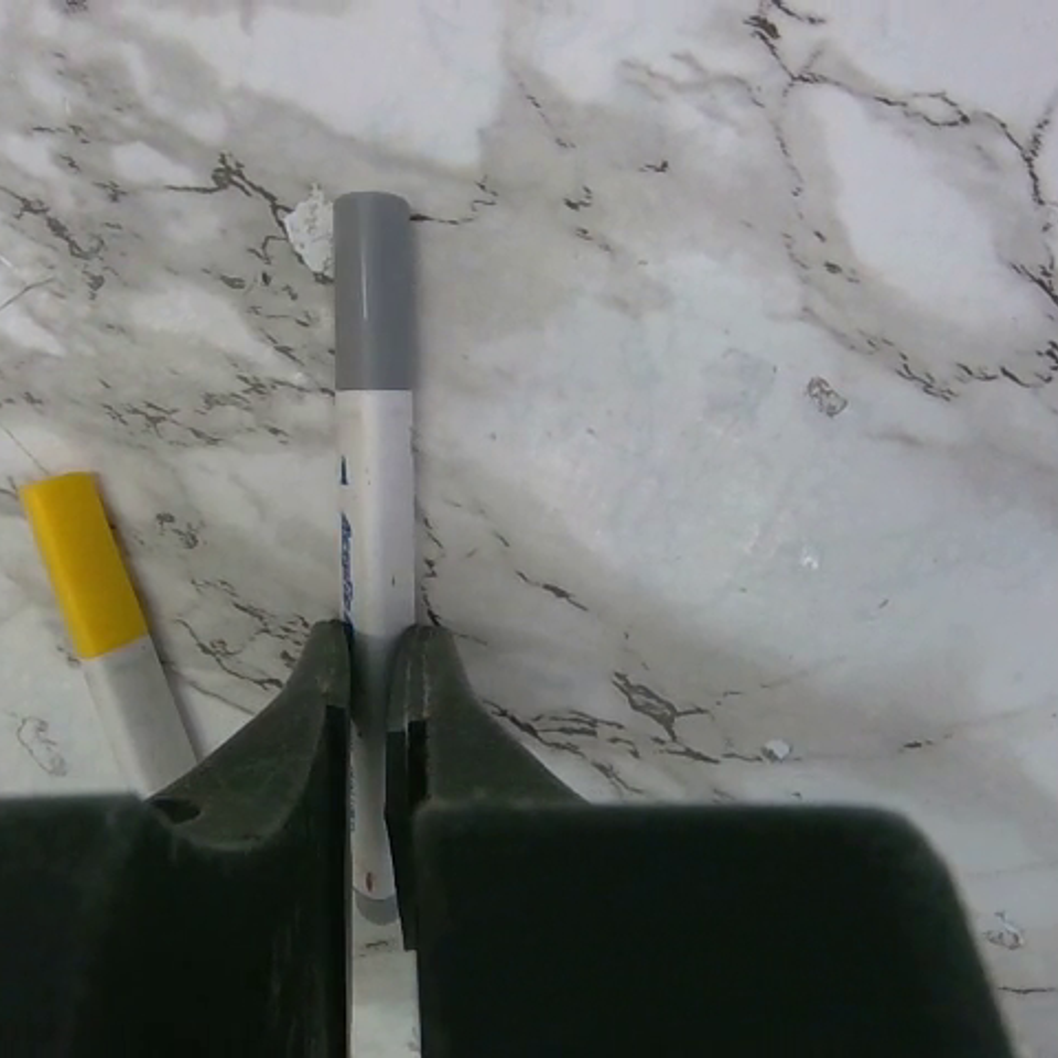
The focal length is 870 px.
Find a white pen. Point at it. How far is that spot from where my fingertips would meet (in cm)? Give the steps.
Where the fingertips would meet: pixel (385, 639), depth ~ 14.9 cm
White pen: pixel (373, 263), depth ~ 13.8 cm
Forward = object depth - fingertip depth = 13.8 - 14.9 = -1.1 cm
Right of the fingertips ~ -0.1 cm
Down from the fingertips ~ -6.1 cm
Straight-line distance = sqrt(forward**2 + right**2 + down**2) = sqrt((-1.1)**2 + (-0.1)**2 + (-6.1)**2) = 6.2 cm
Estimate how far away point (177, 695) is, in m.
0.156
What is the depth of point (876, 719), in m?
0.154
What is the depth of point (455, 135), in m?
0.141
